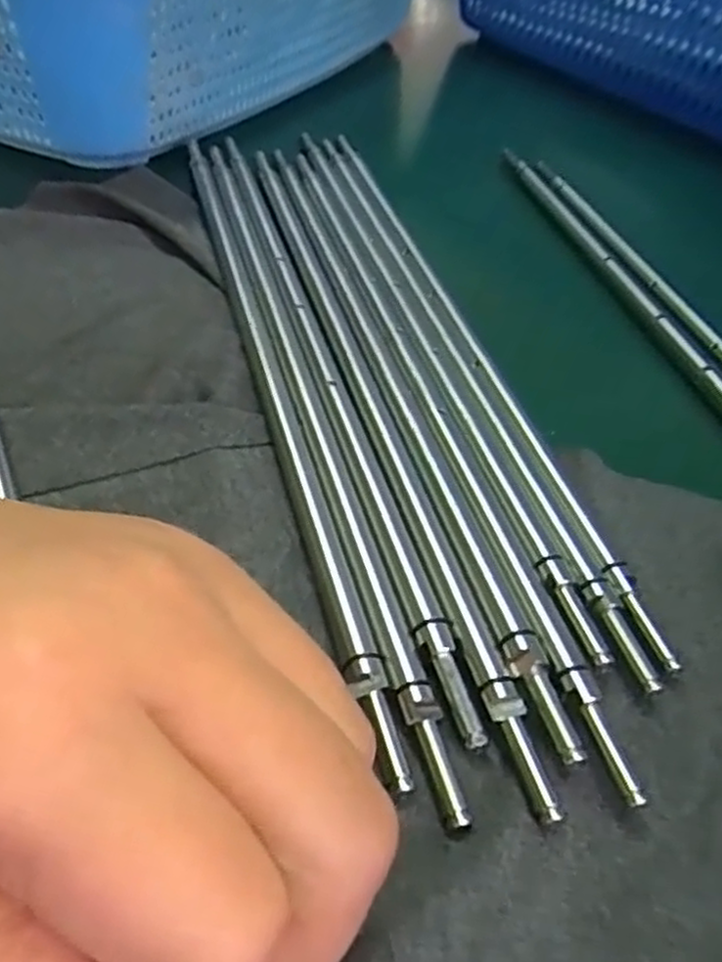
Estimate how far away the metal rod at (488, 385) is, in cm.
24.1
